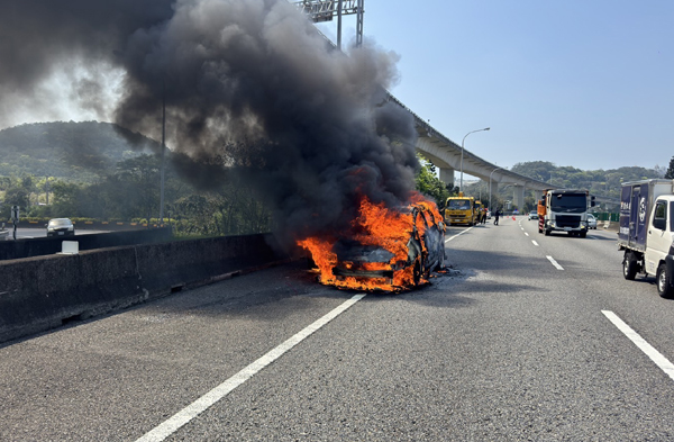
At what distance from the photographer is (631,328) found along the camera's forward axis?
6414 millimetres

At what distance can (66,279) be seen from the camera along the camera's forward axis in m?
6.49

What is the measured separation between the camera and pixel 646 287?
1009cm

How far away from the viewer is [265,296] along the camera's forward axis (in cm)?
828

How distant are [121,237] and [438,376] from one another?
1378 cm

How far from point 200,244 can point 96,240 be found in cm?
619

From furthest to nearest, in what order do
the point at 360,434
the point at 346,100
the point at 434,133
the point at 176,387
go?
the point at 434,133 > the point at 346,100 > the point at 176,387 > the point at 360,434

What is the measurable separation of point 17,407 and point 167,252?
5.17 meters

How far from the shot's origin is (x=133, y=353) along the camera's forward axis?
4992mm

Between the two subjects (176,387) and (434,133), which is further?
(434,133)

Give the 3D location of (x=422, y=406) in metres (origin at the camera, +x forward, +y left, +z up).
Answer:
(3.72, -0.63, -1.37)

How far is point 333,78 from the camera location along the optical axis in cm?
1440

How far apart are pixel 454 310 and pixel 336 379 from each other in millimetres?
3498

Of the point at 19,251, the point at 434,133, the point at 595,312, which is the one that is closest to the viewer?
the point at 595,312

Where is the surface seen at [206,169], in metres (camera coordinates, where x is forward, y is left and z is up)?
(17.36, 4.51, 1.78)

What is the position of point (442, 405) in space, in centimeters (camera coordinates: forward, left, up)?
(375, -78, -137)

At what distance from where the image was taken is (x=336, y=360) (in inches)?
191

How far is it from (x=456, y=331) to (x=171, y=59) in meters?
10.8

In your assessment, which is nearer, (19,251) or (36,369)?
(36,369)

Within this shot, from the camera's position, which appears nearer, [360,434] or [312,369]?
[360,434]

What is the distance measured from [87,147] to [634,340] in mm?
70862

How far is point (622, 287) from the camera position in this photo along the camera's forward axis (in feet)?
33.0

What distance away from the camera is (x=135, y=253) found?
789cm
